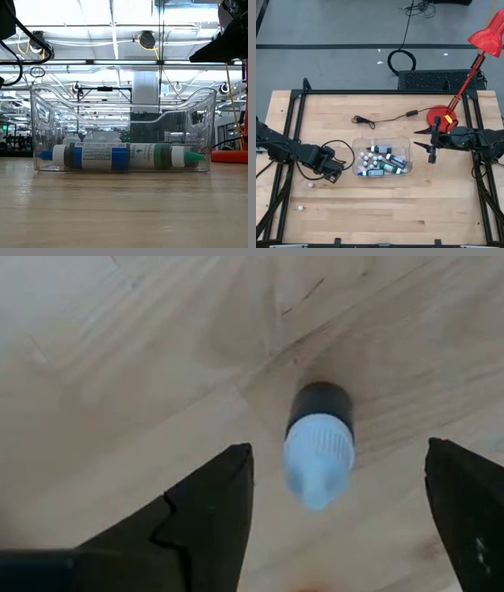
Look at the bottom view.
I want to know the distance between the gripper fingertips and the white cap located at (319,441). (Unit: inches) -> about 0.3 inches
